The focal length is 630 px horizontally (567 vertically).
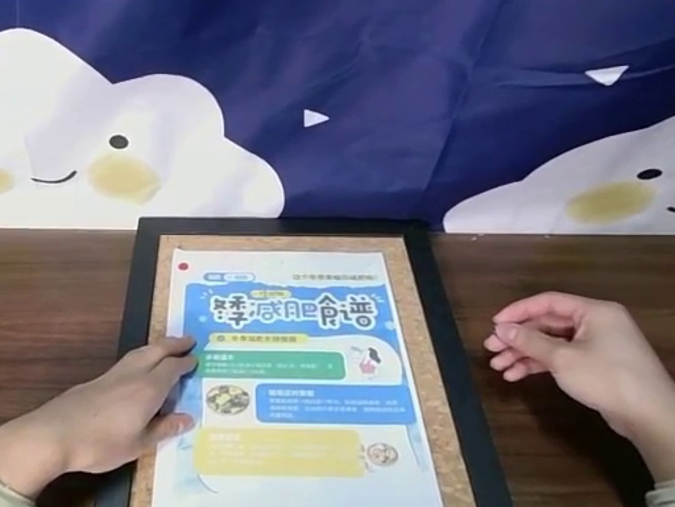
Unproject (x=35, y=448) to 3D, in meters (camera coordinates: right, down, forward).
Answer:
(-0.190, 0.139, 0.373)

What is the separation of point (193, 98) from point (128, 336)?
0.249 meters

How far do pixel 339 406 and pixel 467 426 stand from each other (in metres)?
0.101

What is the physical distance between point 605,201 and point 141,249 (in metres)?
0.469

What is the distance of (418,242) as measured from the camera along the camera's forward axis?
2.250 ft

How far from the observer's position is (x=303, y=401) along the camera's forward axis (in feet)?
1.751

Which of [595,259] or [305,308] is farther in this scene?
[595,259]

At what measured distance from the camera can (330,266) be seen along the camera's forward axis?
0.645 m

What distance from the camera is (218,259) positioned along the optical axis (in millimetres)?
633

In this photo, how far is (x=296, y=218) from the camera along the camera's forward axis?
683 mm

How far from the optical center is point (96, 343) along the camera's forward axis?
1.823 feet

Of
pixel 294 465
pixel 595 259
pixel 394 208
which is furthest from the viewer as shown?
pixel 595 259

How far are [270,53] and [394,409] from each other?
0.349 meters

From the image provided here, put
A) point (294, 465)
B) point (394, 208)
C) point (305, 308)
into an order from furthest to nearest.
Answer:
point (394, 208), point (305, 308), point (294, 465)

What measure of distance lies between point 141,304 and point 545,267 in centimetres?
42.6

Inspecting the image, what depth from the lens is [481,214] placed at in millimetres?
709

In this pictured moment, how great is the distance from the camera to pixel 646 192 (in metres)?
0.687

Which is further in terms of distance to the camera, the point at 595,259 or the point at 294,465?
the point at 595,259

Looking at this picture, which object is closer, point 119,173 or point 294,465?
point 294,465

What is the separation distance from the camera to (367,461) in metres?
0.506

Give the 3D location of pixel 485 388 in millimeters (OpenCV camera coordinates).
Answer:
(122, 127, 574)

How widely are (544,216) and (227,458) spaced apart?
17.00 inches

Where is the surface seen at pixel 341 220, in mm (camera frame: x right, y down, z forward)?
(4, -39, 688)
